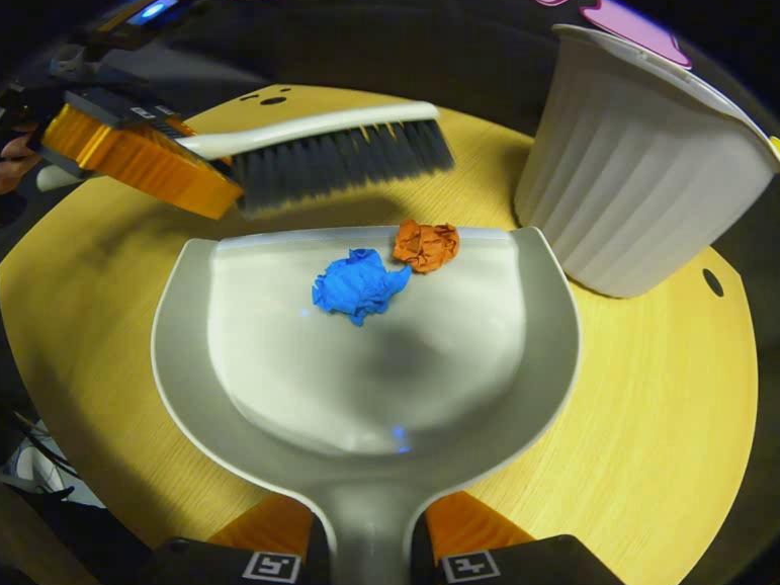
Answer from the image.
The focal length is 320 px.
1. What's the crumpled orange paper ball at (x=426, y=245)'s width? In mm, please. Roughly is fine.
37mm
